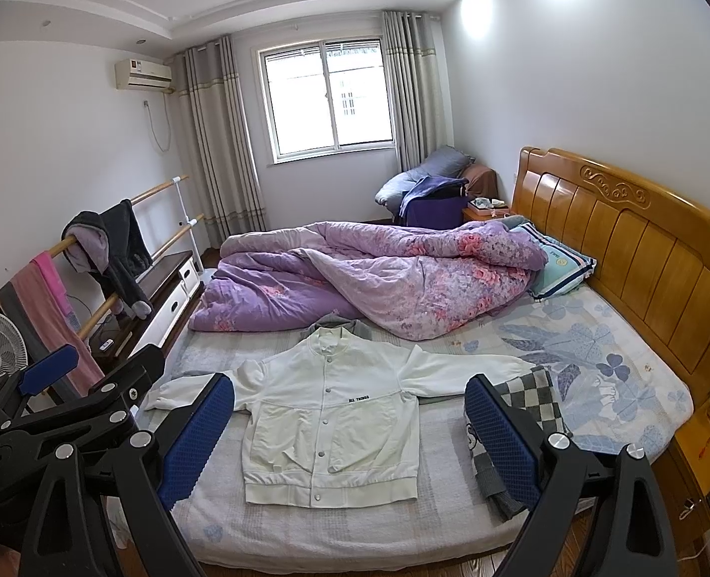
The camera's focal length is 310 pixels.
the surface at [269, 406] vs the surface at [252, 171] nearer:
the surface at [269, 406]
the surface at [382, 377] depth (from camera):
101 cm
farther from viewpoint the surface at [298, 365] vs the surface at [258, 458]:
the surface at [298, 365]
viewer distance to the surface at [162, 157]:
271 cm
